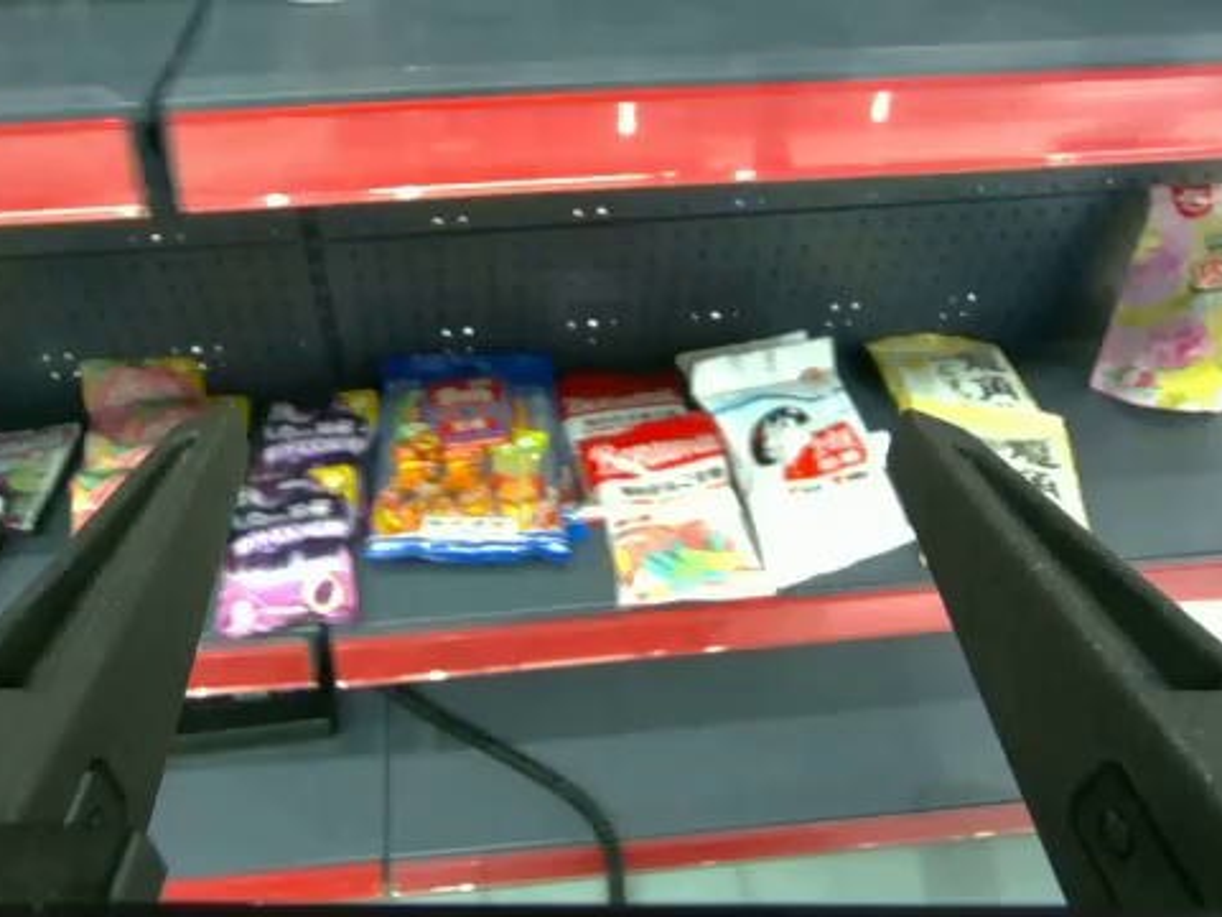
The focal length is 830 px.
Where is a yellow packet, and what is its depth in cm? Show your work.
Location: (945, 370)
Edges: (882, 371), (1014, 371)
Span in pixels = 1014 - 882 = 132 px
Real span ≈ 12.9 cm
Depth = focal length * real span / span in pixels = 830 * 12.9 / 132 = 81.1 cm
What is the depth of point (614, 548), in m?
0.683
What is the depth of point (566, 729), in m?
1.011
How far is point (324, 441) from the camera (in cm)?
75.9
